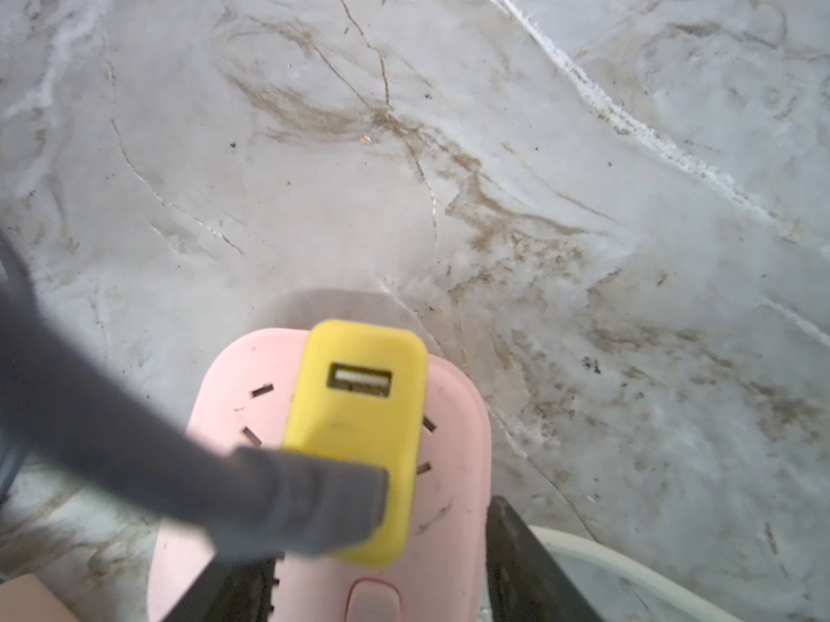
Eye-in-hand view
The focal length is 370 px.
Which half of the photo would you search to find the pink power strip, left or right? Left
To list the yellow USB charger after the pink power strip when naming things across the image from one edge to the other, which edge, left or right, do you begin at? Left
When painting this scene from back to front, would the yellow USB charger be painted after the pink power strip? Yes
Considering only the pink power strip and the yellow USB charger, is the pink power strip in the background or the foreground? The background
